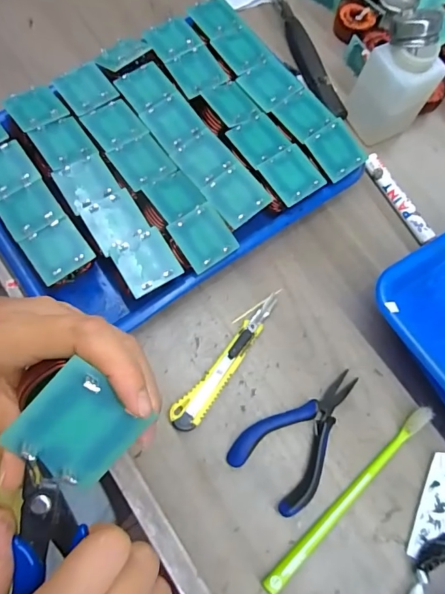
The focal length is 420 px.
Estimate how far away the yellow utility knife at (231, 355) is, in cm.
36.3
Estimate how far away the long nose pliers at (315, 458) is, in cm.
34.6
